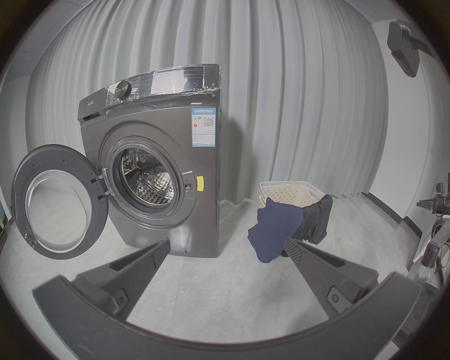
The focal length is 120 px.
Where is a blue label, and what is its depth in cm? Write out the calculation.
Pixel: (204, 128)
Endpoints: (203, 107), (203, 147)
Size in the image = 147 - 107 = 40 px
Physical size: about 11.0 cm
Distance = focal length * physical size / size in the image = 120 * 11.0 / 40 = 33.0 cm
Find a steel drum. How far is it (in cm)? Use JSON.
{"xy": [147, 180], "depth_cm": 70.8}
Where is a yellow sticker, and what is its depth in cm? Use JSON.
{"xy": [200, 183], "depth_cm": 39.4}
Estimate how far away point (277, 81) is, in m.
0.656
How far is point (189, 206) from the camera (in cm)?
44.1
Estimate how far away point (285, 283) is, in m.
0.463
